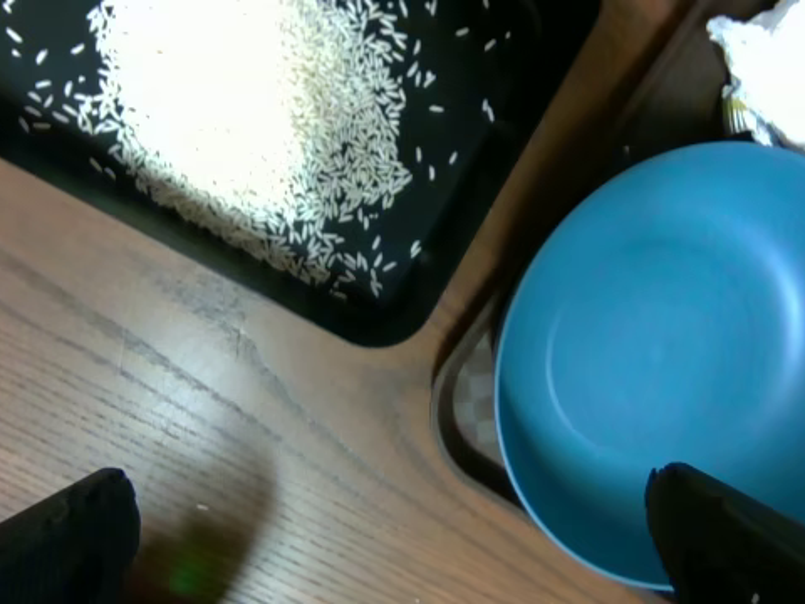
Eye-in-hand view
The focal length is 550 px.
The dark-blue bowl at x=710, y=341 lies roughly 25cm from the fingertips.
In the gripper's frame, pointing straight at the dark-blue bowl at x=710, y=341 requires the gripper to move down.
